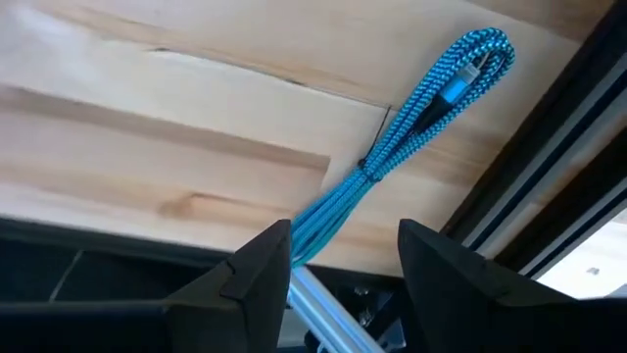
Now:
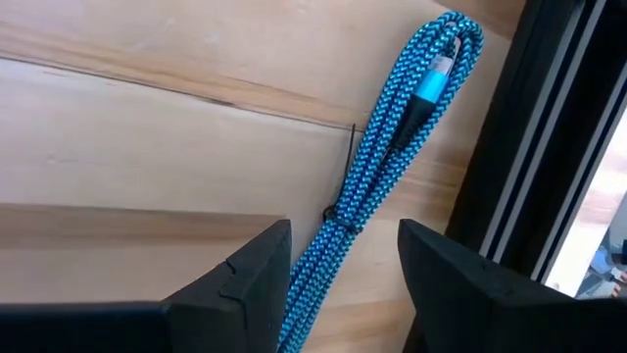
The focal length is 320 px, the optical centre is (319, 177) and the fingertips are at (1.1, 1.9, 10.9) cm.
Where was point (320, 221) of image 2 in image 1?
[354, 165]
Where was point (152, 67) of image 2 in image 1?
[255, 58]
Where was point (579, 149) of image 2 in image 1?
out of view
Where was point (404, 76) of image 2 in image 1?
[435, 77]
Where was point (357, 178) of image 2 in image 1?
[382, 146]
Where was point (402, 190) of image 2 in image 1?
[429, 158]
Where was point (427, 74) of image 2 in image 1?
[454, 78]
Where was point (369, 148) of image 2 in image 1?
[396, 126]
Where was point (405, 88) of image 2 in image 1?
[433, 86]
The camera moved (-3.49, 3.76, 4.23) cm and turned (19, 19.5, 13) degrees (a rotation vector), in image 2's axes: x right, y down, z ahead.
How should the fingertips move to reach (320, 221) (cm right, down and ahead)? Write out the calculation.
Same point in image 1: (354, 165)
Lens distortion: small
Without the rotation = (354, 165) rotated by (-19, -19.5, -13) degrees = (252, 280)
Disparity in x = 252 − 320 = -68 px
Pixels from centre = 252 − 319 = -67 px
Depth = (focal length × move right − pixels from centre × move ahead) ÷ disparity = (320 × (-3.49) − (-67) × 4.23) ÷ (-68) = (-1116.8 − (-283.41)) ÷ (-68) = -833.39 ÷ (-68) = 12.3 cm
Right of the camera = (x − centre x) × depth ÷ focal length = (320 − 319) × 12.3 ÷ 320 = 0.0 cm
Down from the camera = (y − centre y) × depth ÷ focal length = (221 − 177) × 12.3 ÷ 320 = 1.7 cm
From the fingertips = (right, down, depth) − fingertips = (0.0, 1.7, 12.3) − (1.1, 1.9, 10.9) = (-1.1, -0.2, 1.4) cm
Between the fingers? maybe
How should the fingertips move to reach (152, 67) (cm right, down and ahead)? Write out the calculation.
Same point in image 1: (255, 58)
Lens distortion: small
Without the rotation = (255, 58) rotated by (-19, -19.5, -13) degrees = (120, 192)
Disparity in y = 192 − 67 = 125 px
Pixels from centre = 192 − 177 = 15 px
Depth = (focal length × move down − pixels from centre × move ahead) ÷ disparity = (320 × 3.76 − 15 × 4.23) ÷ 125 = (1203.2 − 63.45) ÷ 125 = 1139.75 ÷ 125 = 9.1 cm
Right of the camera = (x − centre x) × depth ÷ focal length = (152 − 319) × 9.1 ÷ 320 = -4.7 cm
Down from the camera = (y − centre y) × depth ÷ focal length = (67 − 177) × 9.1 ÷ 320 = -3.1 cm
From the fingertips = (right, down, depth) − fingertips = (-4.7, -3.1, 9.1) − (1.1, 1.9, 10.9) = (-5.8, -5.0, -1.8) cm
Between the fingers? no
